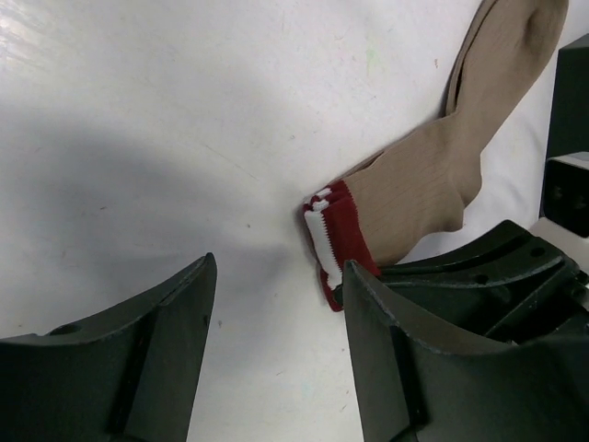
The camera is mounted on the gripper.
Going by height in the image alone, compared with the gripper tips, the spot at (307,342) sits lower.
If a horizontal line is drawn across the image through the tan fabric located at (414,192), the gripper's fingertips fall below it.
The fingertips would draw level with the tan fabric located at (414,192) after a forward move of 4 inches.
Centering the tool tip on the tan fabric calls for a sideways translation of 4 inches to the right.
